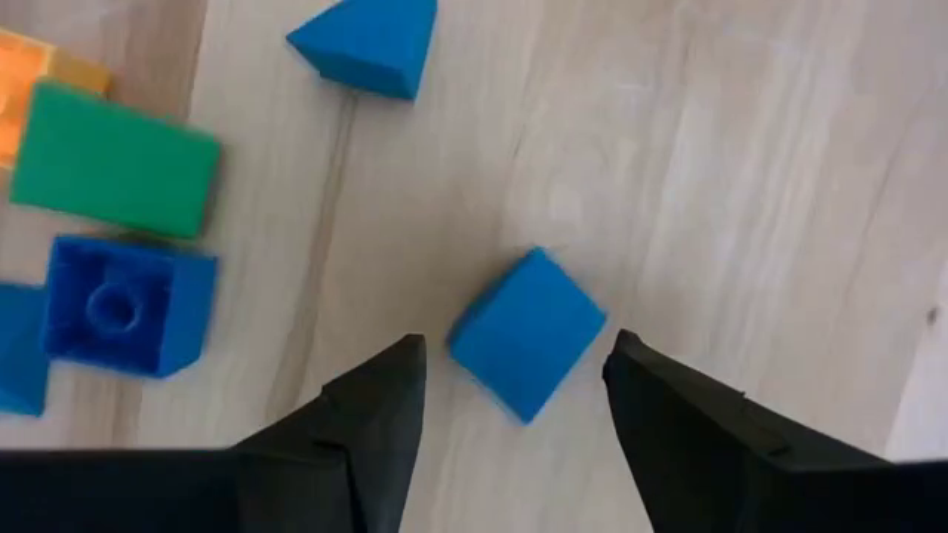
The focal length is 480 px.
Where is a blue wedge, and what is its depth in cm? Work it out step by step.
Location: (372, 46)
Edge pixels: (303, 24), (427, 52)
Apparent size = sqrt((427 - 303)^2 + (52 - 24)^2) = 127 px
Actual size ≈ 3.1 cm
Distance from the camera = focal length * actual size / apparent size = 480 * 3.1 / 127 = 11.7 cm
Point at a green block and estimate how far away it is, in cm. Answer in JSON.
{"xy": [111, 160], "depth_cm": 11.8}
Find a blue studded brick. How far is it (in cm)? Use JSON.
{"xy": [126, 302], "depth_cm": 12.6}
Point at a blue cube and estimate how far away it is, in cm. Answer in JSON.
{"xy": [526, 333], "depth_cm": 13.0}
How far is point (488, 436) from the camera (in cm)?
15.1
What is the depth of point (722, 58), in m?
0.145
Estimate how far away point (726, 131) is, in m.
0.147
